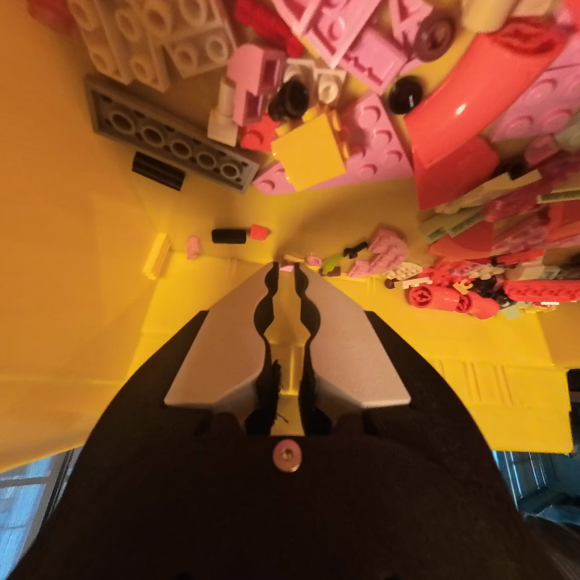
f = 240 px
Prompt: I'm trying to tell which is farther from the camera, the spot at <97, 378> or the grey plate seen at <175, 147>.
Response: the spot at <97, 378>

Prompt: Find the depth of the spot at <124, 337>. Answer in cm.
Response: 11.7 centimetres

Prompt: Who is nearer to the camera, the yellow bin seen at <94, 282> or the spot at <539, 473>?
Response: the yellow bin seen at <94, 282>

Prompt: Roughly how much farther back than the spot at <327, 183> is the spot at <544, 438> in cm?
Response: 6.9 centimetres

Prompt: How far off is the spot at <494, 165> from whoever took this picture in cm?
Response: 7.5 centimetres

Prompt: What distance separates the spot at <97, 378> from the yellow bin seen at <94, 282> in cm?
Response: 4.3 centimetres

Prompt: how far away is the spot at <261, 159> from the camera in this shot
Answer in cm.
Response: 8.4 centimetres

